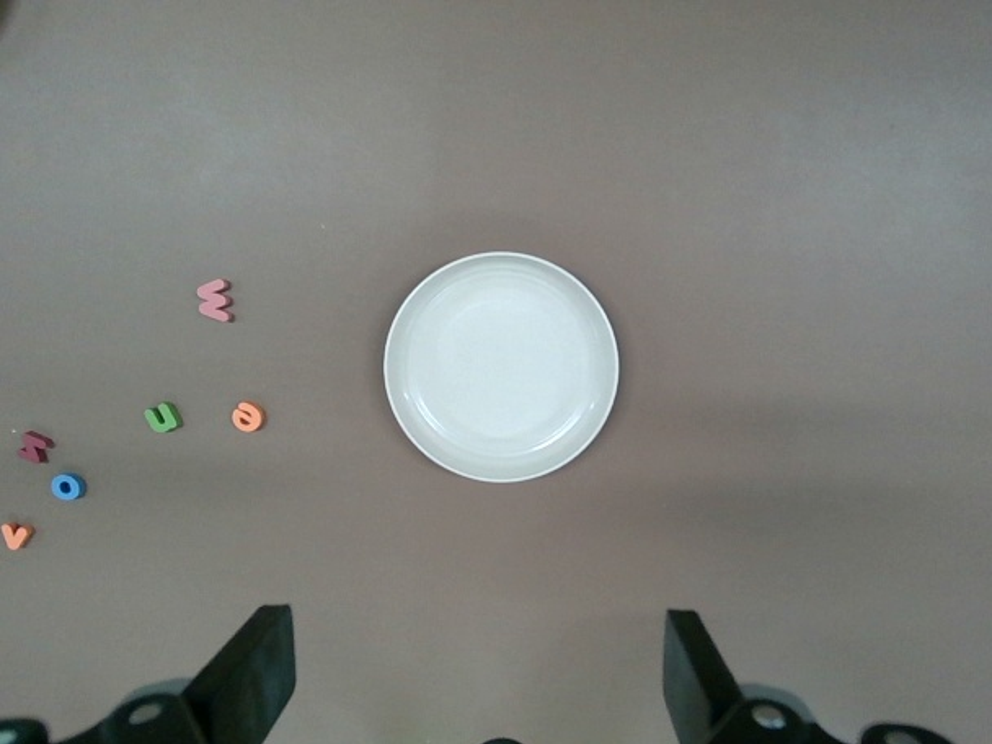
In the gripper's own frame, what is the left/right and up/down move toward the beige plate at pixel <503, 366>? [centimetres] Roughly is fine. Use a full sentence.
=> To center the beige plate at pixel <503, 366> on the tool axis, the gripper moves 1 centimetre to the left and 4 centimetres up.
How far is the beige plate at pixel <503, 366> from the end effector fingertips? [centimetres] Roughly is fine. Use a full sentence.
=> From the end effector fingertips to the beige plate at pixel <503, 366> it is 40 centimetres.
